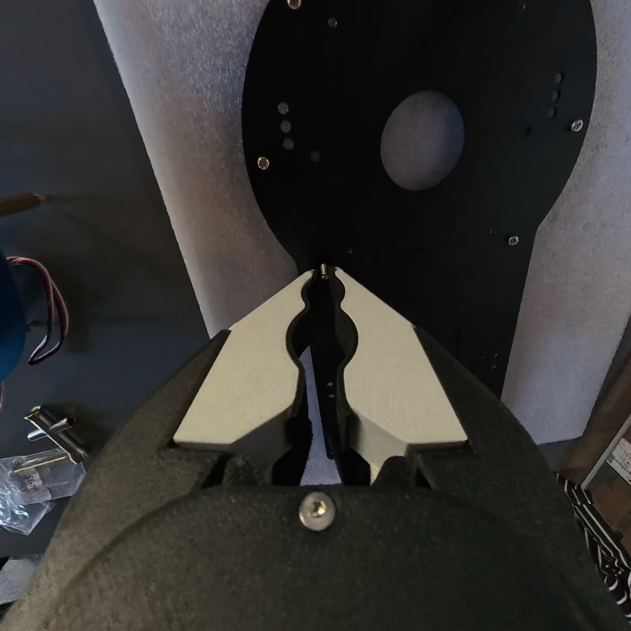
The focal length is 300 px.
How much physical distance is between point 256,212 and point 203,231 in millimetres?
28

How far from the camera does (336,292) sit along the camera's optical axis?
0.395 feet

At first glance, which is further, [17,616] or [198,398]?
[198,398]

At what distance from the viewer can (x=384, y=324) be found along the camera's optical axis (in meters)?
0.097

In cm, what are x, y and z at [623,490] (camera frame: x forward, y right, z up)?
(208.2, 212.2, -119.4)

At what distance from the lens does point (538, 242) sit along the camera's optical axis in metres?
0.170

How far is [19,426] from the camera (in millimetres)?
204

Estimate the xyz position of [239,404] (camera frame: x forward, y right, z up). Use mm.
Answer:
(75, -18, -21)

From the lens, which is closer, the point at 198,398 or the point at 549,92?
the point at 198,398

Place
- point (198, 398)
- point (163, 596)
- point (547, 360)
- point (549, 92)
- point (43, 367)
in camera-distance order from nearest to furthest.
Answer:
point (163, 596)
point (198, 398)
point (549, 92)
point (43, 367)
point (547, 360)

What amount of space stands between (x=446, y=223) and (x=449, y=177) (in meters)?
0.022

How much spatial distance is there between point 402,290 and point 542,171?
0.089 m

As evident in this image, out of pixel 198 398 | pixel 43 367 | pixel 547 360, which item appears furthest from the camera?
pixel 547 360

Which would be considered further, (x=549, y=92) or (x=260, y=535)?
(x=549, y=92)

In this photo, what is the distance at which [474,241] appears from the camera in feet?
0.517

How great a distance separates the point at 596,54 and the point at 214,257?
0.195 m

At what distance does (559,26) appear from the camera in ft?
0.375

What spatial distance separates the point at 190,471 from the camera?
0.204 ft

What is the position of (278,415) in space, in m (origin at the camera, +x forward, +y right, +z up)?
(0.071, -0.008, -0.023)

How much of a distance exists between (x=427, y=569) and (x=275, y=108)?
147 millimetres

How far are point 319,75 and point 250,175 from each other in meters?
0.048

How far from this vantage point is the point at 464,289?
0.171 m

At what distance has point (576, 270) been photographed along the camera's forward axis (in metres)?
0.182
